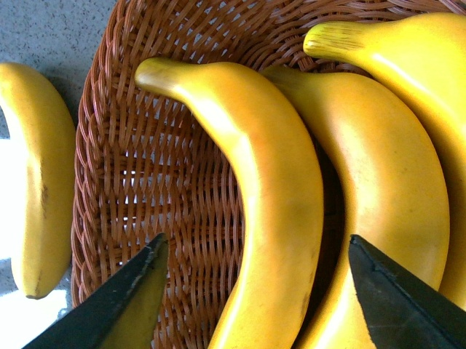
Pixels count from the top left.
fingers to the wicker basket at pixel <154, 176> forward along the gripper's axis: 7.2 cm
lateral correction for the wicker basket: 5.4 cm left
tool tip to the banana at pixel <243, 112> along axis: 3.9 cm
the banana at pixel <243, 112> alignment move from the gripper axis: 0.4 cm left, then 3.4 cm up
